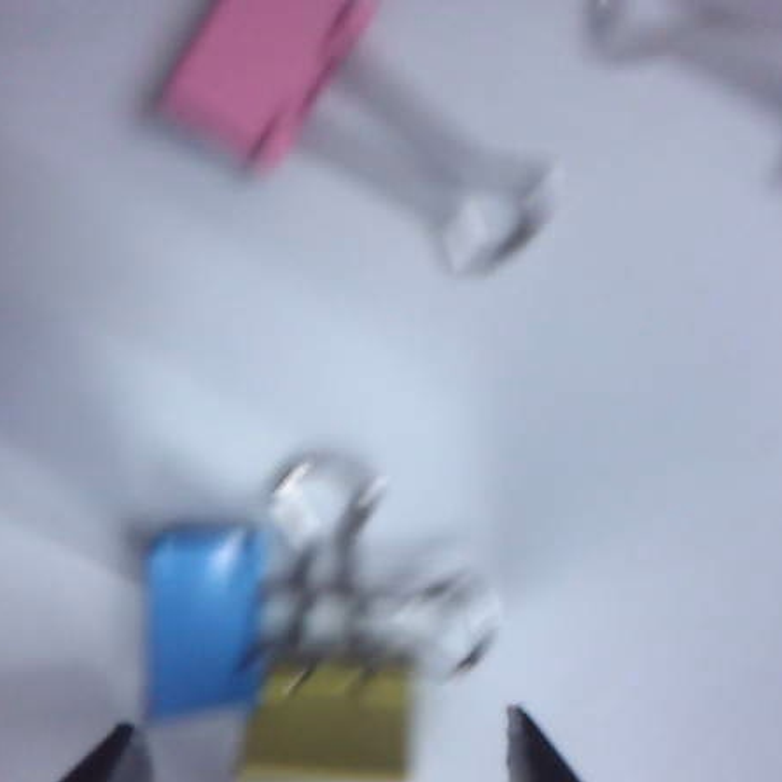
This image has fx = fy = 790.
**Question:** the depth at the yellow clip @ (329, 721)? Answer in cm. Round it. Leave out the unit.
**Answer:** 12

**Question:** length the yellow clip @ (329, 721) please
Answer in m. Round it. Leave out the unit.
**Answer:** 0.02

